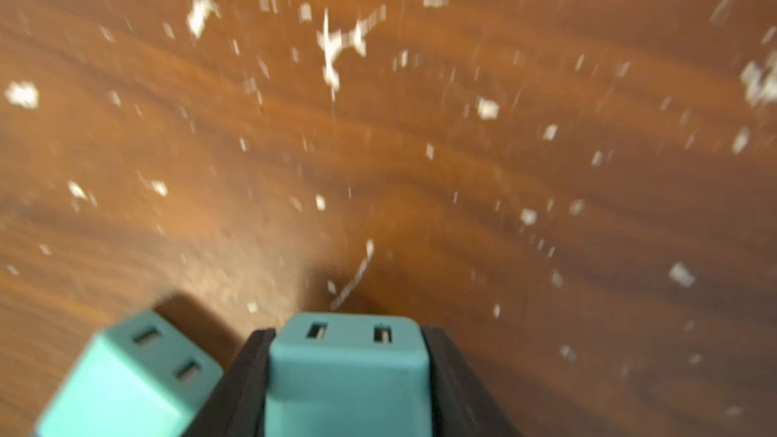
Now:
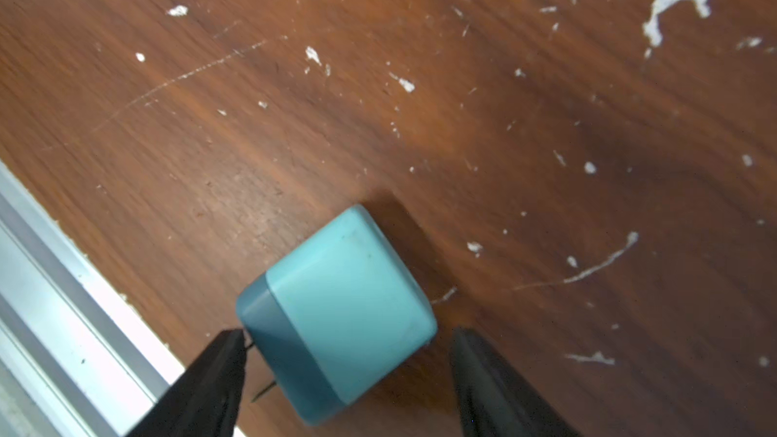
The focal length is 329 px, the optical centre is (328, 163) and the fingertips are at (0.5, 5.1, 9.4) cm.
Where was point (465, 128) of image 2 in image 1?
[215, 208]
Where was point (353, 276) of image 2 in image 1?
[107, 396]
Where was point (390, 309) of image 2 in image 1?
[144, 412]
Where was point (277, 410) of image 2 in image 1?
out of view
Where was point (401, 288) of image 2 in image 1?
[149, 390]
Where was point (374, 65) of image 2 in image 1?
[130, 182]
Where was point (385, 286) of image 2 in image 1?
[134, 393]
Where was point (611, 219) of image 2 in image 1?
[350, 239]
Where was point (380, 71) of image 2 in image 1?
[136, 185]
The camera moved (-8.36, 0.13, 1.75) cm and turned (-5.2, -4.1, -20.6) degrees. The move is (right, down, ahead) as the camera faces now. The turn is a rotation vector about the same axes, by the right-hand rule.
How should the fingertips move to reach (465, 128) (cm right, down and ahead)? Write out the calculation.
Match in image 1: (215, 208)
Lens distortion: small
Without the rotation = (215, 208) rotated by (5.2, 4.1, 20.6) degrees = (237, 141)
Parallax in x = 237 − 465 = -228 px
Pixels from centre = 237 − 328 = -91 px
Depth = (focal length × move right − pixels from centre × move ahead) ÷ parallax = (329 × (-8.36) − (-91) × 1.75) ÷ (-228) = (-2750.44 − (-159.25)) ÷ (-228) = -2591.19 ÷ (-228) = 11.4 cm
Right of the camera = (x − centre x) × depth ÷ focal length = (465 − 328) × 11.4 ÷ 329 = 4.7 cm
Down from the camera = (y − centre y) × depth ÷ focal length = (128 − 163) × 11.4 ÷ 329 = -1.2 cm
Offset = (right, down, depth) − fingertips = (4.7, -1.2, 11.4) − (0.5, 5.1, 9.4) = (4.2, -6.3, 2.0) cm
Between the fingers? no
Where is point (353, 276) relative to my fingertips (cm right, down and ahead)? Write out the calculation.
Match in image 1: (107, 396)
Lens distortion: small
Without the rotation = (107, 396) rotated by (5.2, 4.1, 20.6) degrees = (93, 266)
Parallax in x = 93 − 353 = -260 px
Pixels from centre = 93 − 328 = -235 px
Depth = (focal length × move right − pixels from centre × move ahead) ÷ parallax = (329 × (-8.36) − (-235) × 1.75) ÷ (-260) = (-2750.44 − (-411.25)) ÷ (-260) = -2339.19 ÷ (-260) = 9.0 cm
Right of the camera ≈ 0.7 cm
Down from the camera ≈ 2.9 cm
Offset = (right, down, depth) − fingertips = (0.7, 2.9, 9.0) − (0.5, 5.1, 9.4) = (0.2, -2.2, -0.4) cm
Between the fingers? no
